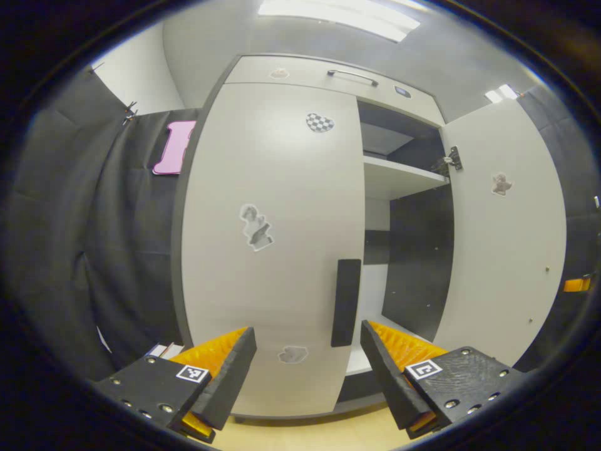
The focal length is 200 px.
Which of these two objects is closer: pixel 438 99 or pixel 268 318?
pixel 268 318

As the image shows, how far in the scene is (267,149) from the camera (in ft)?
0.882

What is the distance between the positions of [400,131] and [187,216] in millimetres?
537

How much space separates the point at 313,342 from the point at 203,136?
39.8cm

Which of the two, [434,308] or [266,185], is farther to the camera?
[434,308]

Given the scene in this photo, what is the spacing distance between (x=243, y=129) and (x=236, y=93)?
0.106 m

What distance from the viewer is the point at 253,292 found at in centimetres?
25.0

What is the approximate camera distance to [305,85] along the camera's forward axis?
295 millimetres

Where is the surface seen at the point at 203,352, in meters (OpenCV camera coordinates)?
(-0.062, 0.091, 0.091)

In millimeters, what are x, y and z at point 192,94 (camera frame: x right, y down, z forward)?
(-1317, -1796, 1648)

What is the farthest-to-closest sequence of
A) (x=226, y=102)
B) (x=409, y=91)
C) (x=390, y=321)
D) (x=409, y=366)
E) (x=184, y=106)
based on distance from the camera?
(x=184, y=106) → (x=390, y=321) → (x=409, y=91) → (x=226, y=102) → (x=409, y=366)

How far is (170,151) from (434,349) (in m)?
1.032

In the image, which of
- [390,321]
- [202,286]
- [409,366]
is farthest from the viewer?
[390,321]

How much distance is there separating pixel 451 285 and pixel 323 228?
0.347m

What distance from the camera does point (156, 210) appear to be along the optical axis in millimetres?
660

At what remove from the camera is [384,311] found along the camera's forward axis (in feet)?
1.985

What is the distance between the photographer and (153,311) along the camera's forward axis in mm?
590

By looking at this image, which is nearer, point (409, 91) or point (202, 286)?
point (202, 286)

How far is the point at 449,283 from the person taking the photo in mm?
347

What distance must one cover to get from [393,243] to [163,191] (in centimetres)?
90.8

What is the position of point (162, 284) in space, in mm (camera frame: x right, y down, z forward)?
(-549, 261, 624)

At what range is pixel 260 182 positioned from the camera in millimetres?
263

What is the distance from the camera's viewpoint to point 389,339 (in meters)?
0.107
